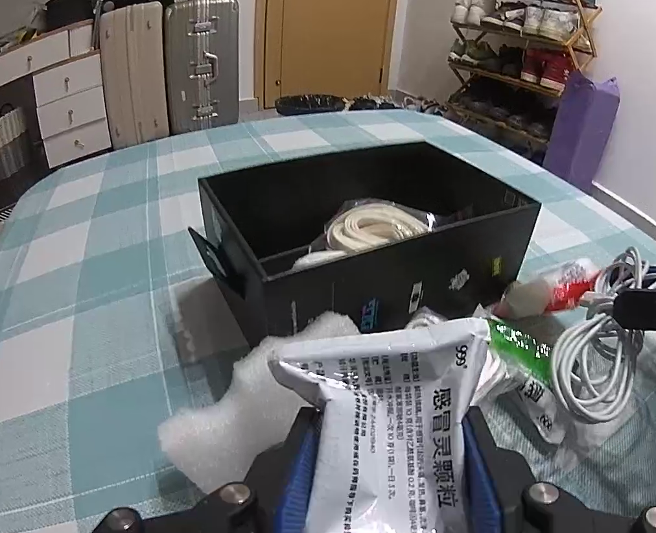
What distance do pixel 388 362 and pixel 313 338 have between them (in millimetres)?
51

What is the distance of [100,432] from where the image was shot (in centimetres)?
16.9

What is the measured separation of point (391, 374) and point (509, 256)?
0.155 metres

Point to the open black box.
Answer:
[368,247]

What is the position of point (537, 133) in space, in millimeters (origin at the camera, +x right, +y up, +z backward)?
(814, 565, -1387)

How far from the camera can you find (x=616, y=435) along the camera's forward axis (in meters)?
0.160

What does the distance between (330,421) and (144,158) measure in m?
0.499

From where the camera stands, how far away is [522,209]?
0.690 ft

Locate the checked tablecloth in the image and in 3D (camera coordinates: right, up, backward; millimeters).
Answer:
[70, 351], at (-168, -47, -213)

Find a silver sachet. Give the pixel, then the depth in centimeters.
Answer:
(387, 435), 10.5 centimeters

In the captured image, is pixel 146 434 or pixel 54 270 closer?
pixel 146 434

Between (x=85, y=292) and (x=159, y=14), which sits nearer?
(x=85, y=292)

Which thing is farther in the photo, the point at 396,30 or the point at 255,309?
the point at 396,30

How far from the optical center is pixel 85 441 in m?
0.163

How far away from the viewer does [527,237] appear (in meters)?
0.229

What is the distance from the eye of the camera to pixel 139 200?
380 mm

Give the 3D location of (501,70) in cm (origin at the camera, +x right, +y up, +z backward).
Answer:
(70.9, 88.2, -147.0)

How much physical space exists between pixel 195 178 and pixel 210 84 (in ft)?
5.062

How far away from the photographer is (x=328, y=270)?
0.523 feet

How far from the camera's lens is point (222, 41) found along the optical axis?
1.592m
